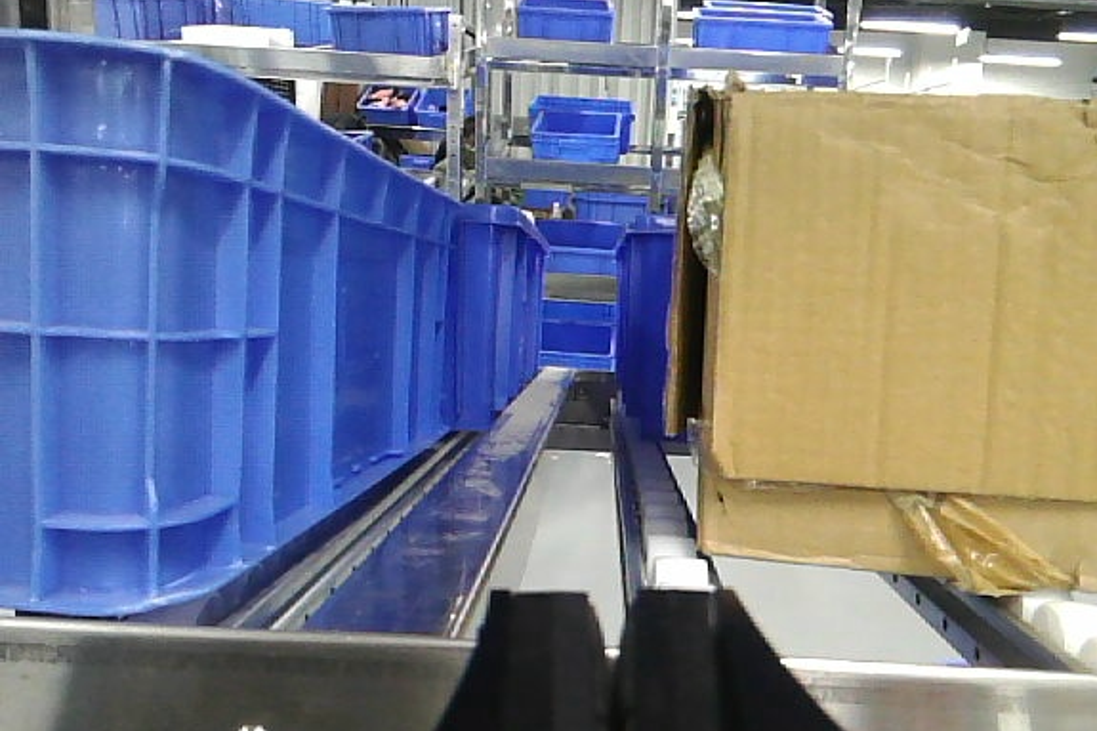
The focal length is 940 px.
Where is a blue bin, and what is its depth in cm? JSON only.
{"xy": [645, 252], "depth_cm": 71.0}
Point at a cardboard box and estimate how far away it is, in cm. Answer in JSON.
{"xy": [960, 300], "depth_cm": 36.7}
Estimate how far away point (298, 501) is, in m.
0.381
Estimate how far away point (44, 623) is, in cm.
20.3
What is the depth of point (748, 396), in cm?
37.9
